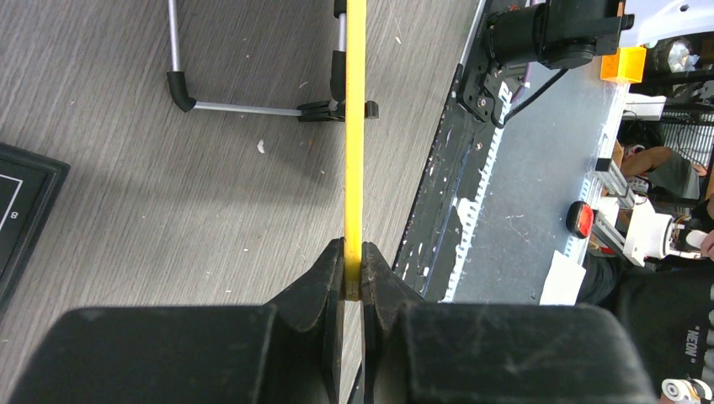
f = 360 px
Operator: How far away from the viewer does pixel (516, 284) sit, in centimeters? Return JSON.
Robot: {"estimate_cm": 60.2}
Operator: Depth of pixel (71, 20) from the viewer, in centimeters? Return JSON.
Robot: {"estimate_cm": 20.4}
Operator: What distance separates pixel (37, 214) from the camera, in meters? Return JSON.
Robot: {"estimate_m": 0.191}
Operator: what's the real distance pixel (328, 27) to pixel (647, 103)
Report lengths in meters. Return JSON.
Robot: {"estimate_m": 3.706}
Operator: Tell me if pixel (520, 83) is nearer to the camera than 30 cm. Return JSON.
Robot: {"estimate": false}
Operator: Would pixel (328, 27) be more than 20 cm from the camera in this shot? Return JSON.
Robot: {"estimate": true}
